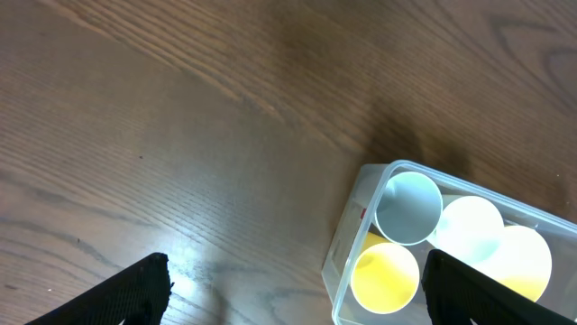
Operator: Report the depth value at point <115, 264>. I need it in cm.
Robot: 35.2 cm
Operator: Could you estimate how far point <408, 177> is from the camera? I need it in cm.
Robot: 32.4 cm
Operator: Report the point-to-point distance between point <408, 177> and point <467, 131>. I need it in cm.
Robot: 15.4 cm
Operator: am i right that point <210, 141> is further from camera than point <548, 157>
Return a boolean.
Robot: False
